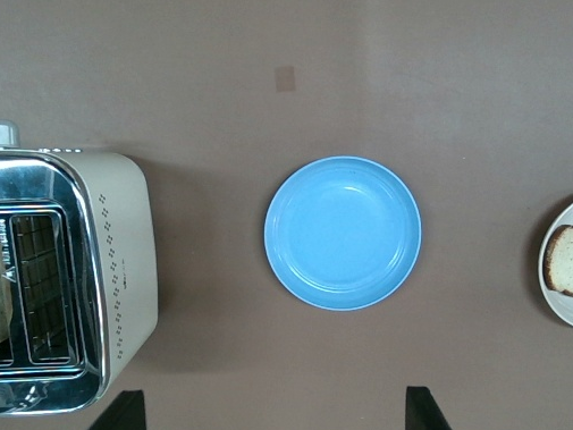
Operator: Tell me the along-axis distance from the gripper's tips to the blue plate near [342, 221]. Use centimetres.
Robot: 41.0 cm
Operator: Tell me the along-axis distance from the gripper's tips to the toaster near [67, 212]. Use centimetres.
Robot: 22.2 cm
Operator: Up-down offset from the TCP line to the toaster, per the wrist camera (centimetres)?
Robot: 6.0 cm up
Operator: need to line up on the blue plate, how much each way
Use centimetres.
Robot: 5.5 cm to the right, 4.0 cm up
Operator: Is the tool tip left of the toaster? True or false?
Robot: False
